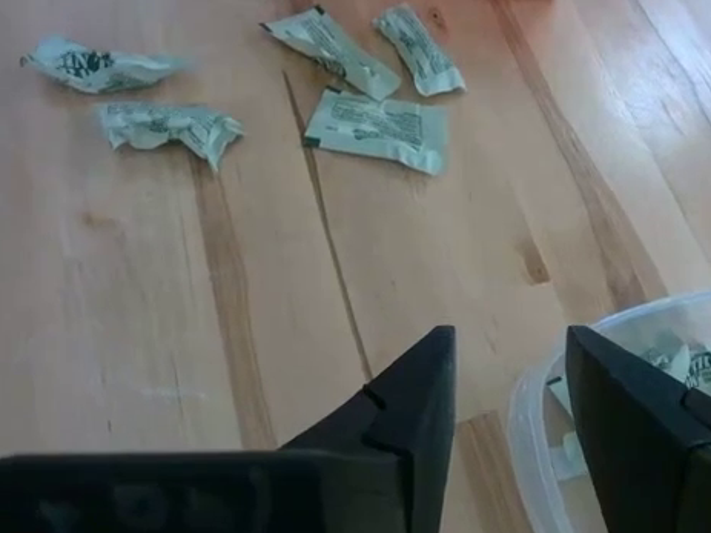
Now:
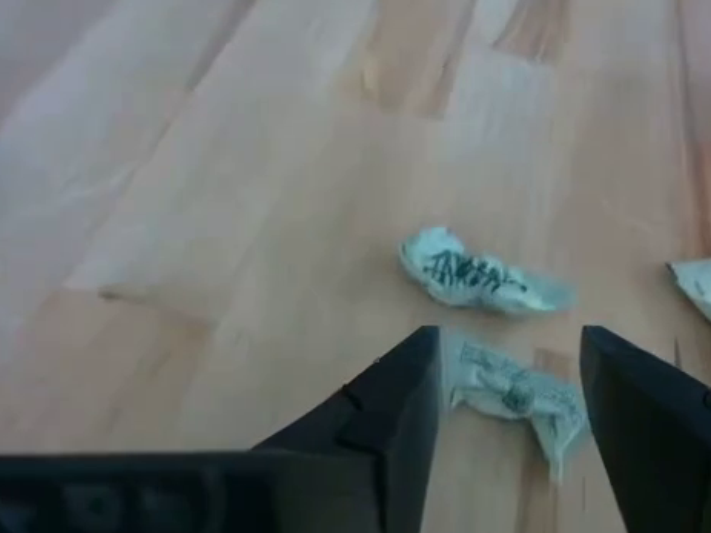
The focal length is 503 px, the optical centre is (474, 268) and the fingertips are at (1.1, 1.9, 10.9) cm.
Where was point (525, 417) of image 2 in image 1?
[172, 137]
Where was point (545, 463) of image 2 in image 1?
[206, 165]
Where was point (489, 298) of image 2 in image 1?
[113, 69]
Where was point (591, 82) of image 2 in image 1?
out of view
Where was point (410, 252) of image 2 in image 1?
[37, 58]
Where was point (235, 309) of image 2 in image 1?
out of view
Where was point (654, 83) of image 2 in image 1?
out of view
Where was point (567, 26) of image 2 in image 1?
out of view
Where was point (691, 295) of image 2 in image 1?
[283, 38]
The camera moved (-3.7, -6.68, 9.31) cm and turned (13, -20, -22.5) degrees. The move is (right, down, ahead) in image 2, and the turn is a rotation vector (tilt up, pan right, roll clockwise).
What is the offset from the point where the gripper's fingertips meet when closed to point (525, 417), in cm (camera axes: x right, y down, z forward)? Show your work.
Same point in image 1: (172, 137)
Lens distortion: small
Corrected for the turn = (172, 137) rotated by (-13, 20, 22.5) degrees = (420, 203)
Parallax in y = 203 - 417 = -214 px
Pixels from centre = 203 - 268 = -65 px
Depth = (focal length * move down - pixels from centre * move ahead) / parallax = (503 * (-6.68) - (-65) * 9.31) / (-214) = (-3360.04 - (-605.15)) / (-214) = -2754.89 / (-214) = 12.9 cm
Right of the camera = (x - centre x) * depth / focal length = (525 - 474) * 12.9 / 503 = 1.3 cm
Down from the camera = (y - centre y) * depth / focal length = (417 - 268) * 12.9 / 503 = 3.8 cm
From the fingertips = (right, down, depth) - fingertips = (1.3, 3.8, 12.9) - (1.1, 1.9, 10.9) = (0.2, 1.9, 2.0) cm
If I closed now, would that point be between the fingertips? no
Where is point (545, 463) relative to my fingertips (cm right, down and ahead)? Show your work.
Same point in image 1: (206, 165)
Lens distortion: small
Corrected for the turn = (206, 165) rotated by (-13, 20, 22.5) degrees = (434, 233)
Parallax in y = 233 - 463 = -230 px
Pixels from centre = 233 - 268 = -35 px
Depth = (focal length * move down - pixels from centre * move ahead) / parallax = (503 * (-6.68) - (-35) * 9.31) / (-230) = (-3360.04 - (-325.85)) / (-230) = -3034.19 / (-230) = 13.2 cm
Right of the camera = (x - centre x) * depth / focal length = (545 - 474) * 13.2 / 503 = 1.9 cm
Down from the camera = (y - centre y) * depth / focal length = (463 - 268) * 13.2 / 503 = 5.1 cm
From the fingertips = (right, down, depth) - fingertips = (1.9, 5.1, 13.2) - (1.1, 1.9, 10.9) = (0.8, 3.2, 2.3) cm
If I closed now, would that point be between the fingertips? no
